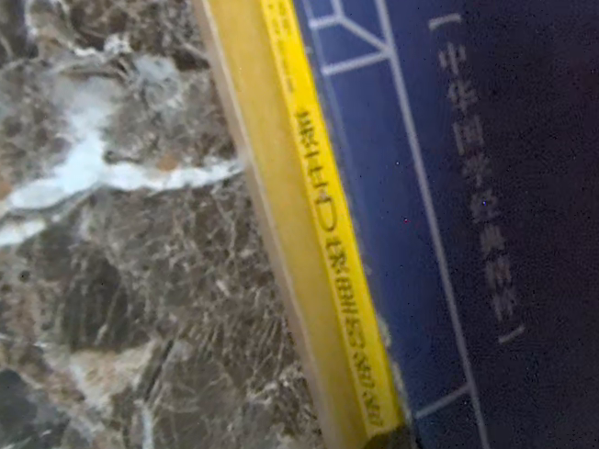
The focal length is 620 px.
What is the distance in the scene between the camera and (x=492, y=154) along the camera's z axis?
0.085 metres

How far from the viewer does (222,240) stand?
158mm

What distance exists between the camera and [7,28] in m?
0.136

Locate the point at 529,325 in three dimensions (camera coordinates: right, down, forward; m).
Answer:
(0.035, 0.015, 0.093)

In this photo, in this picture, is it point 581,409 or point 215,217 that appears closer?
point 581,409

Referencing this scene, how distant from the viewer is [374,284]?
0.089 meters

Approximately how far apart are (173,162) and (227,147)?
0.44 inches

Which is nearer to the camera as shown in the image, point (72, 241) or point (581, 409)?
point (581, 409)

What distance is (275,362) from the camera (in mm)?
169

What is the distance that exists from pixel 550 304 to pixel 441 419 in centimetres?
2.2

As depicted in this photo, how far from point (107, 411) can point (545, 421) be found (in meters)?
0.096

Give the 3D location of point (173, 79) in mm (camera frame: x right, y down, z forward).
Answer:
(-25, -30, 146)

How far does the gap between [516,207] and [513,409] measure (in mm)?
30

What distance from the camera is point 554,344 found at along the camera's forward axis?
9.5cm

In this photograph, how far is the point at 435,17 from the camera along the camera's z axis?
0.257 feet

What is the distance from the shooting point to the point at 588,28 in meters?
0.082

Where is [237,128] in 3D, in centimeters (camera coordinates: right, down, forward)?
(-1.0, -1.6, 12.0)

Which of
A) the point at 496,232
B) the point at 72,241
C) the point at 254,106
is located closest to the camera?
the point at 496,232

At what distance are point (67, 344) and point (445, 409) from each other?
8.7 cm

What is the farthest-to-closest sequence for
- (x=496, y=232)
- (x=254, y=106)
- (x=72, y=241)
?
(x=72, y=241)
(x=254, y=106)
(x=496, y=232)

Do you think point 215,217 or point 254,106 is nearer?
point 254,106

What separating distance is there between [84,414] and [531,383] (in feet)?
0.322

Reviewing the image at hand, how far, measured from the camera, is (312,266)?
0.123 meters
